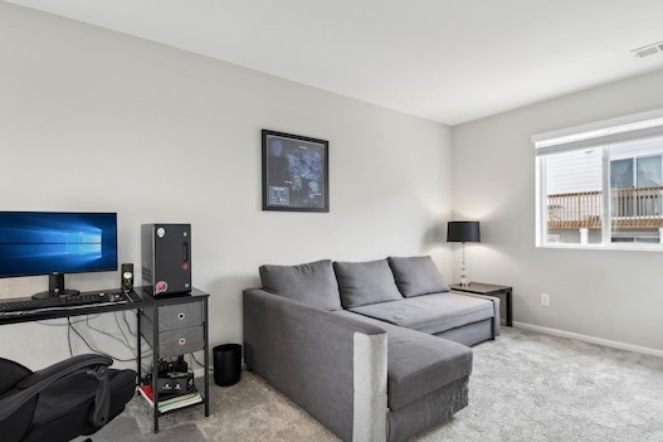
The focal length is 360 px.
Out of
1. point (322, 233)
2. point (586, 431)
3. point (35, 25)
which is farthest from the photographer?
point (322, 233)

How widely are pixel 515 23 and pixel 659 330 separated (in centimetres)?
293

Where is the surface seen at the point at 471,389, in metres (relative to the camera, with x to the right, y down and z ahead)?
(1.01, 1.21, 2.49)

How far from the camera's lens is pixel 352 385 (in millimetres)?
1808

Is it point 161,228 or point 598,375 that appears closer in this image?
point 161,228

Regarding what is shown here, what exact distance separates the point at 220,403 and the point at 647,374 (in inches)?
127

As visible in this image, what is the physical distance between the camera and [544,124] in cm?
390

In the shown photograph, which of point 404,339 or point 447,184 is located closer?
point 404,339

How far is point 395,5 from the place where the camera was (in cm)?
229

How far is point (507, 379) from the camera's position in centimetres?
264

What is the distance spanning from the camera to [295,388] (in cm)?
228

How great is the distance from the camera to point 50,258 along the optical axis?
2.17 m

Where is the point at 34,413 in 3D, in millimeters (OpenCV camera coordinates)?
(-1062, 694, 1309)

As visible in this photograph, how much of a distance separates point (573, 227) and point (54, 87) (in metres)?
4.68

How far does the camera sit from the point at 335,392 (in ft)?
6.32

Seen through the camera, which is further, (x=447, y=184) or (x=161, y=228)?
(x=447, y=184)

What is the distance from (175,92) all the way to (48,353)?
1.97 meters

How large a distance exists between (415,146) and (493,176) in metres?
1.03

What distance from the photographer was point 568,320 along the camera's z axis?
3.65m

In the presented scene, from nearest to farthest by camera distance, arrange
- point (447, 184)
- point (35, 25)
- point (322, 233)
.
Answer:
point (35, 25), point (322, 233), point (447, 184)

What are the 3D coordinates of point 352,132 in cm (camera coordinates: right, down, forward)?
(24, -93, 384)

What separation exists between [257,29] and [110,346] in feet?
7.90

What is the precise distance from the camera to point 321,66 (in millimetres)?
3118
